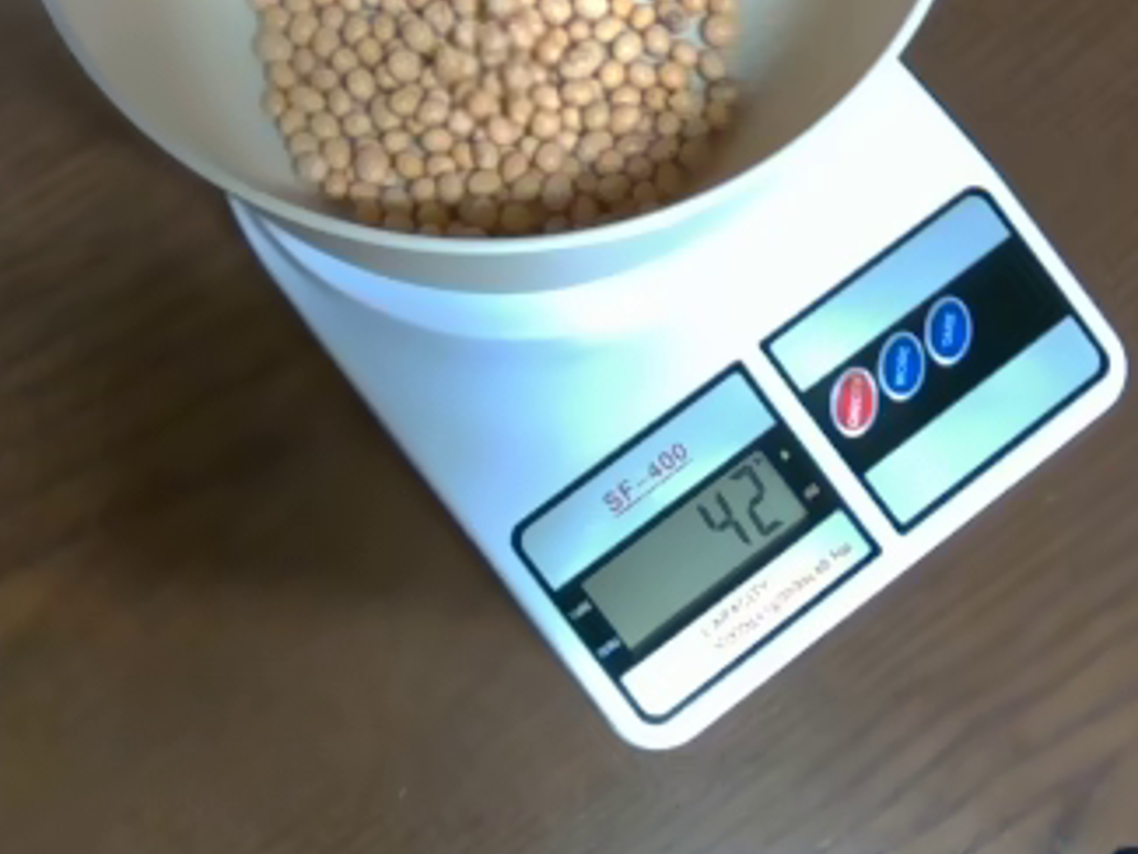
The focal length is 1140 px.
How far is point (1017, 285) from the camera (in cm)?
26.9
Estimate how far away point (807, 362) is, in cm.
26.3
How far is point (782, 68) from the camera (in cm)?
23.7
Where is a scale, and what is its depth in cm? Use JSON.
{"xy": [740, 418], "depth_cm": 26.1}
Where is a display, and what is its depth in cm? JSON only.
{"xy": [740, 512], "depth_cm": 25.9}
